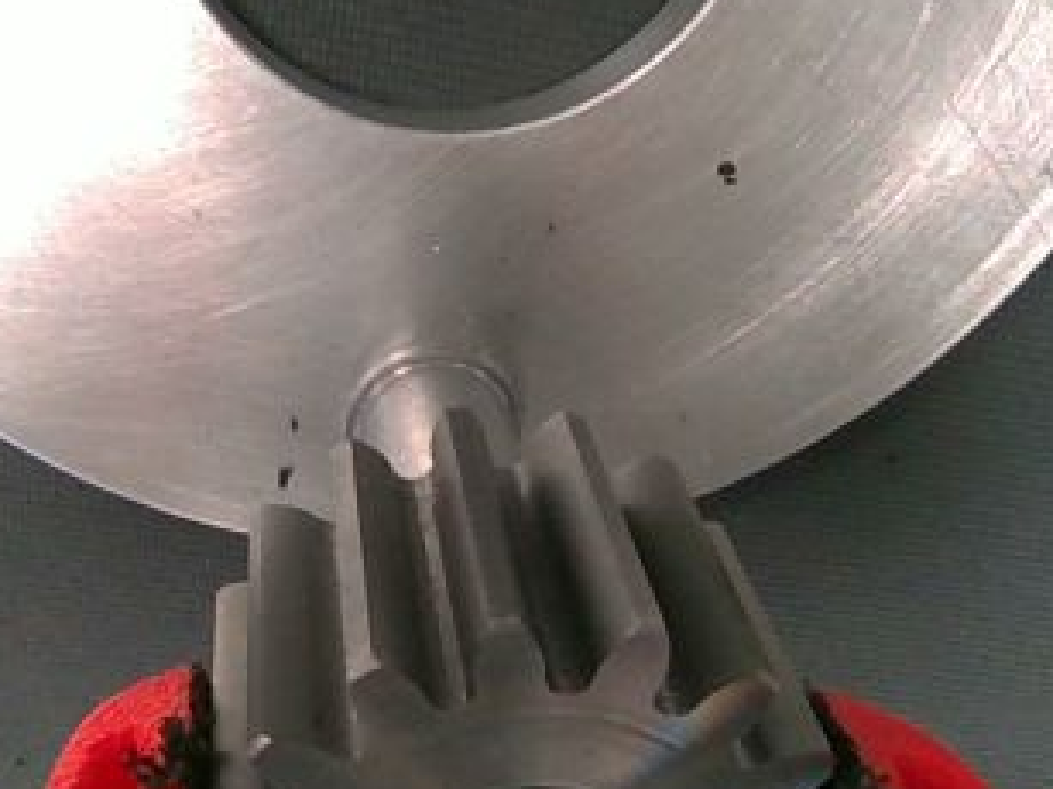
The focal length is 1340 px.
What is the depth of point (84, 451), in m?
0.127
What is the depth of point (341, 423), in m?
0.127
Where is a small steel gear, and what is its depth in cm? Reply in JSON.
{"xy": [519, 735], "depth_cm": 8.0}
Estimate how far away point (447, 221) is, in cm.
11.9
